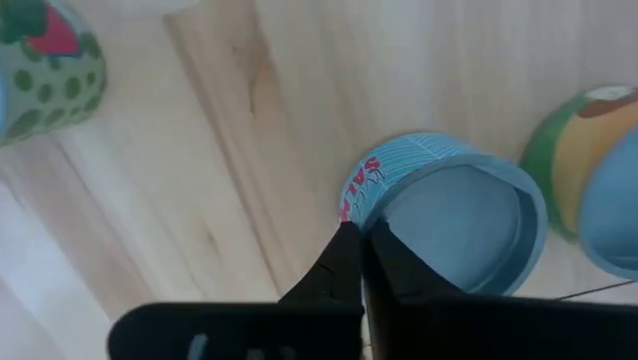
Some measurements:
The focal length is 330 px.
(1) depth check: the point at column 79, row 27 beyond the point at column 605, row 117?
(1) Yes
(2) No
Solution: 1
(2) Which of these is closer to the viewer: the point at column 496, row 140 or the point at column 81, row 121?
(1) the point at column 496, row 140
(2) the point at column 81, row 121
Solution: 1
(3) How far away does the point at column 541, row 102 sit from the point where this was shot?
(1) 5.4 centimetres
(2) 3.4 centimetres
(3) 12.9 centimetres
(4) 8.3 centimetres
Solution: 3
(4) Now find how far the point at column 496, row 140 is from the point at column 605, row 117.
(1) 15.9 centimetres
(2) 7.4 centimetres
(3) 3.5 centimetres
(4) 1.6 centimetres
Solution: 3
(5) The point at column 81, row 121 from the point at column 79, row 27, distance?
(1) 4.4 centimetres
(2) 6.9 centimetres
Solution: 1
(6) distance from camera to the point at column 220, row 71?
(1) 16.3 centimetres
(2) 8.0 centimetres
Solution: 1
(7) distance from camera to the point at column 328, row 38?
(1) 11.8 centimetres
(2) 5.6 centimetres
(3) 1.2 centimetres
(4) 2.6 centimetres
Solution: 1
